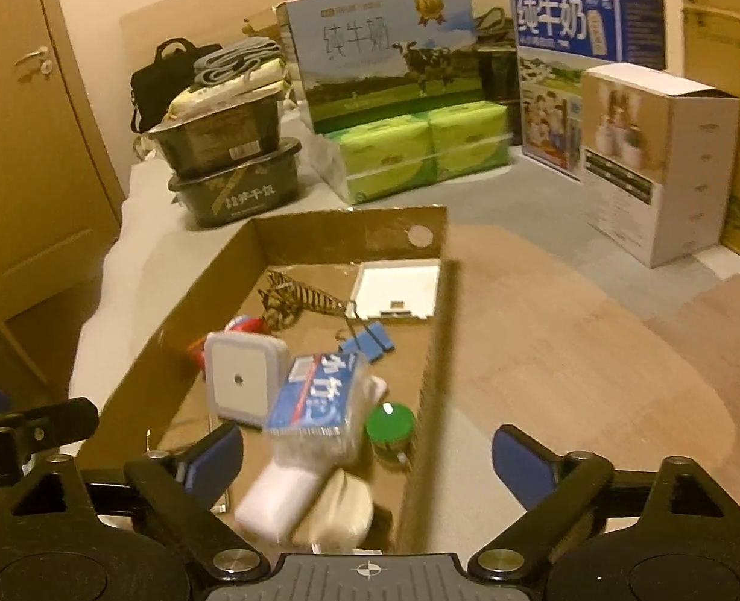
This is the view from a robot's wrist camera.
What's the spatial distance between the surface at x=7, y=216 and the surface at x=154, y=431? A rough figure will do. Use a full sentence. The surface at x=154, y=431 lies at a distance from the surface at x=7, y=216 of about 70 inches.
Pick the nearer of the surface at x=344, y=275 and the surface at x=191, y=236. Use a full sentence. Looking at the surface at x=344, y=275 and the surface at x=191, y=236, the camera sits closer to the surface at x=344, y=275.
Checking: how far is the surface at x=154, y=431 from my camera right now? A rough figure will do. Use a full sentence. The surface at x=154, y=431 appears at a camera distance of 12 inches.
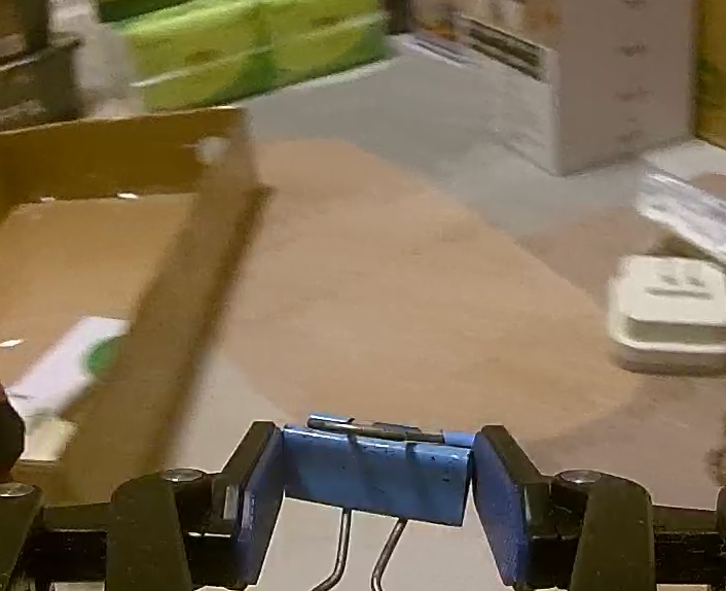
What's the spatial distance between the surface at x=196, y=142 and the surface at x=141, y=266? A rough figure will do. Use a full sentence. The surface at x=141, y=266 lies at a distance from the surface at x=196, y=142 of about 4 inches.
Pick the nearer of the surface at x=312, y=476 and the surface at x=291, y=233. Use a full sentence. Looking at the surface at x=312, y=476 and the surface at x=291, y=233, the camera sits closer to the surface at x=312, y=476.
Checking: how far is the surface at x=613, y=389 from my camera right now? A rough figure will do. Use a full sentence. The surface at x=613, y=389 appears at a camera distance of 13 inches.
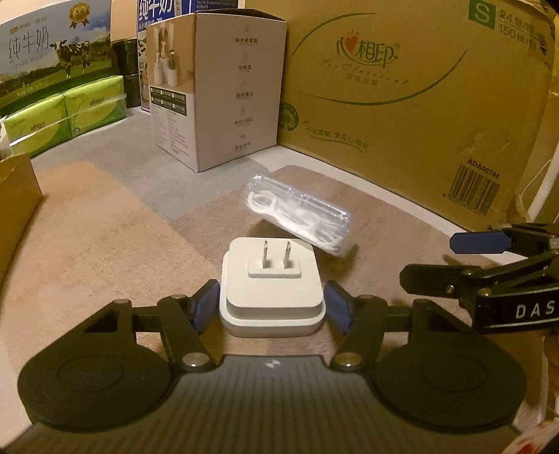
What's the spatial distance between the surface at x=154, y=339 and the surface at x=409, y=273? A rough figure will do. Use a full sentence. The surface at x=409, y=273 lies at a distance from the surface at x=154, y=339 of about 6 inches.
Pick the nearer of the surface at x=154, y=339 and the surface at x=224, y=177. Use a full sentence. Looking at the surface at x=154, y=339 and the surface at x=224, y=177, the camera sits closer to the surface at x=154, y=339.
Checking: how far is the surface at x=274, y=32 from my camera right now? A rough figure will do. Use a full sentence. The surface at x=274, y=32 appears at a camera distance of 10 inches.
